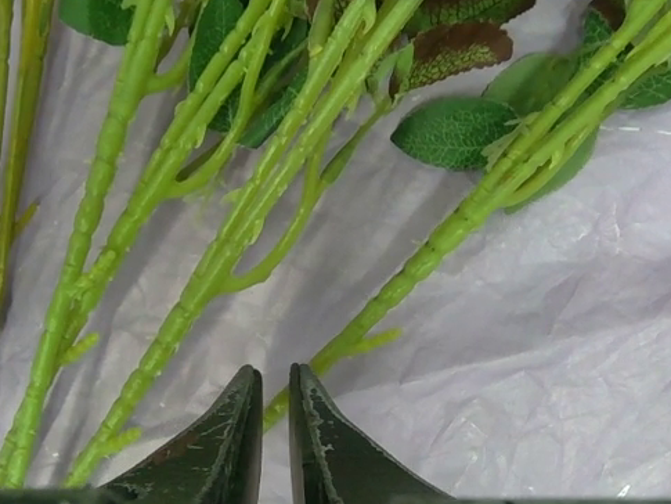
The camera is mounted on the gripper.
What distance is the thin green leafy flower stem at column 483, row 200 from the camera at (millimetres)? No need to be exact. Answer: 150 mm
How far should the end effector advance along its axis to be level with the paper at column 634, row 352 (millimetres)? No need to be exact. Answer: 9 mm
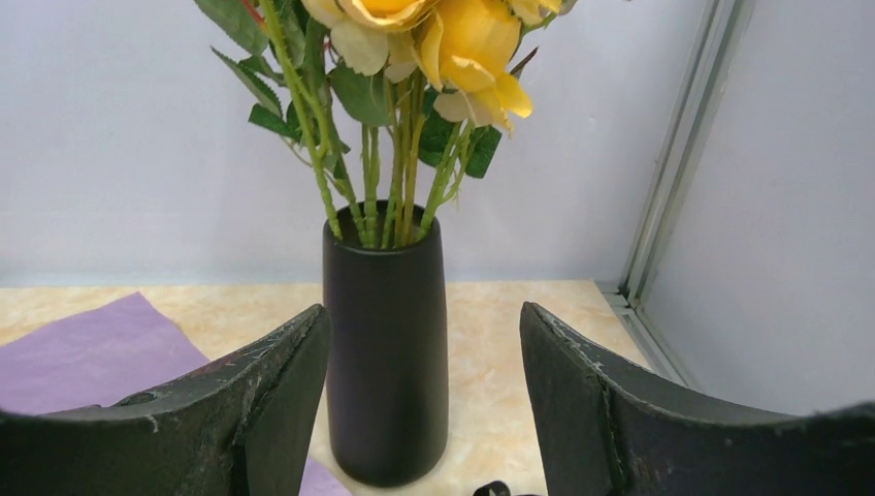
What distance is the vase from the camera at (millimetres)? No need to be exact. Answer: 260 mm
